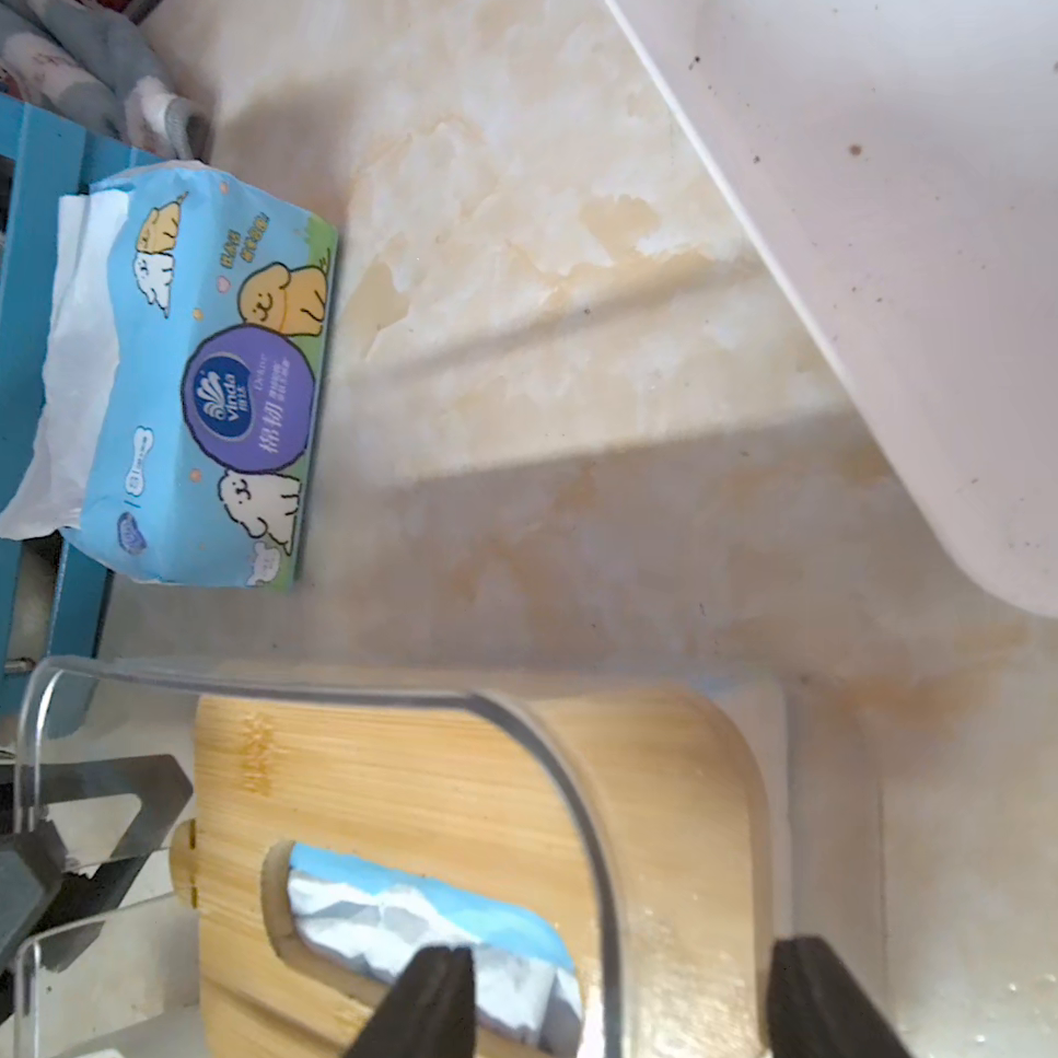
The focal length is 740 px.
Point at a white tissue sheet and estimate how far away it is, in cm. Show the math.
Location: (82, 357)
Edges: (36, 537), (108, 191)
Size in pixels = sqrt((108 - 36)^2 + (537 - 191)^2) = 353 px
Actual size ≈ 12.7 cm
Depth = focal length * actual size / size in pixels = 740 * 12.7 / 353 = 26.6 cm
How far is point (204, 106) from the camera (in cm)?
35.8
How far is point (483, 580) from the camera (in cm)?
24.1
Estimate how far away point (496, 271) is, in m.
0.24
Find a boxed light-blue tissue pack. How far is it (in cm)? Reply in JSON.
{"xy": [170, 466], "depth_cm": 25.5}
